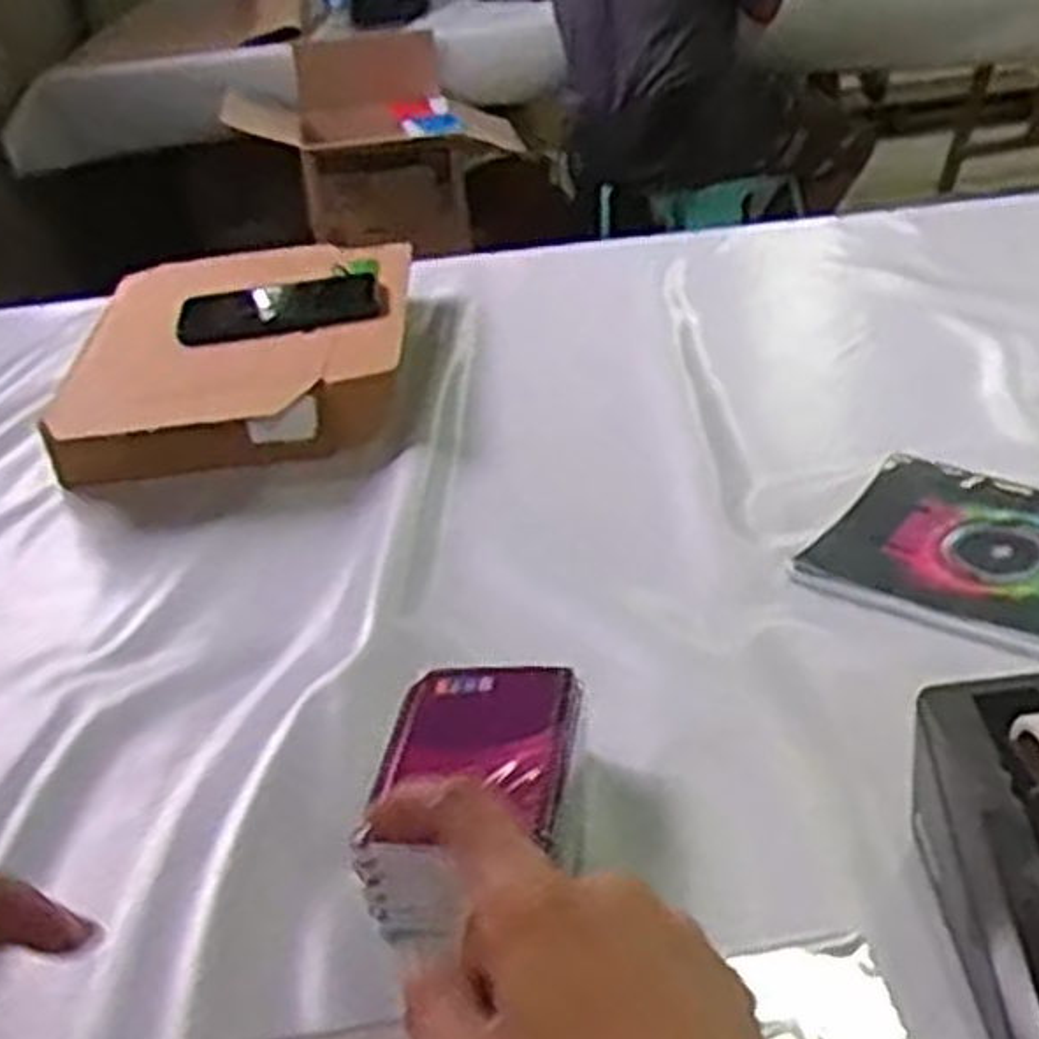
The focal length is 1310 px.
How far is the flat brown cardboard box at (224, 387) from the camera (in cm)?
112.5
